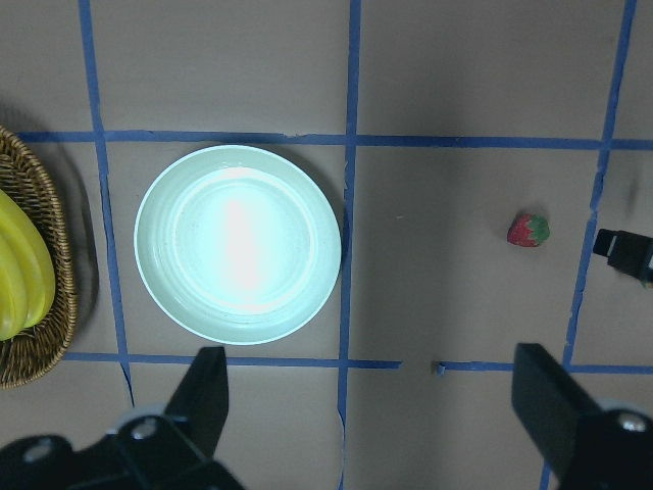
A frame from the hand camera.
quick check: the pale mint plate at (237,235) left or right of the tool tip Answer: left
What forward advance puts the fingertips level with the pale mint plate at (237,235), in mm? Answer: 309 millimeters
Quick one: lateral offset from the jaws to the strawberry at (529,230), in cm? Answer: 16.1 centimeters to the right
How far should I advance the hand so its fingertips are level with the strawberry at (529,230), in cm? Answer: 28.9 centimeters
